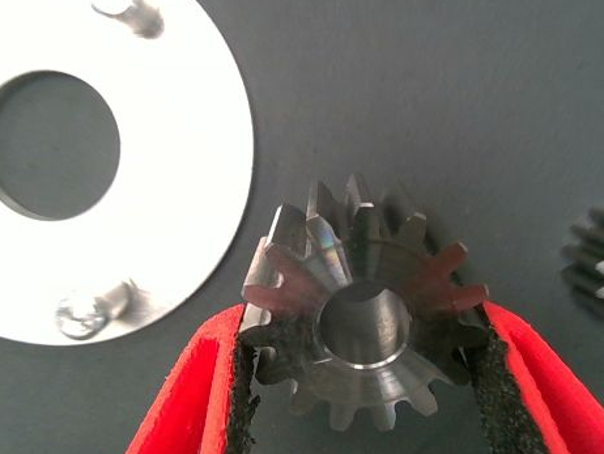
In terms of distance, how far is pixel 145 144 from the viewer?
0.166 m

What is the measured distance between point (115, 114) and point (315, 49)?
0.228 feet

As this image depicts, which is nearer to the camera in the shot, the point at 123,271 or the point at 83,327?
the point at 83,327

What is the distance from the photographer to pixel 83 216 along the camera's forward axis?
170mm

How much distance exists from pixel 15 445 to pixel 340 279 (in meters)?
0.169

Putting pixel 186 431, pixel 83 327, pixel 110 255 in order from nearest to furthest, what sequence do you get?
1. pixel 186 431
2. pixel 83 327
3. pixel 110 255

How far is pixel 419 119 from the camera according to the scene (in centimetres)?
16.9

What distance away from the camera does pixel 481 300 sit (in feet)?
0.275

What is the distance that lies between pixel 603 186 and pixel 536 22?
6.0 centimetres

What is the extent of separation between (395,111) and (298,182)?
0.133ft

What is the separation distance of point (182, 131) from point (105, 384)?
94mm

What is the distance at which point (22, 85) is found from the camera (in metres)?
0.170

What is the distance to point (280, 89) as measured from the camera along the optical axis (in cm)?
16.9

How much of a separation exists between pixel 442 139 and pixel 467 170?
14 mm

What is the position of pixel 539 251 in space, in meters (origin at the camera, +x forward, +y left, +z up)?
(0.173, -0.083, -0.009)

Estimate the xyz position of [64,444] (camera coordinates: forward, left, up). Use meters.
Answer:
(0.187, 0.086, -0.079)

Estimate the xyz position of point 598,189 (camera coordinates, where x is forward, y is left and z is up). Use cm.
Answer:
(16.9, -10.2, 1.3)

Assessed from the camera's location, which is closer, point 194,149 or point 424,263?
point 424,263

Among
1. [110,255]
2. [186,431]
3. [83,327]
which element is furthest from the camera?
[110,255]

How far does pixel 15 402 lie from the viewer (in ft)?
0.608

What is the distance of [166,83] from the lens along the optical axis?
0.163m

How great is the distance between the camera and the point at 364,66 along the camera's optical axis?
0.167m
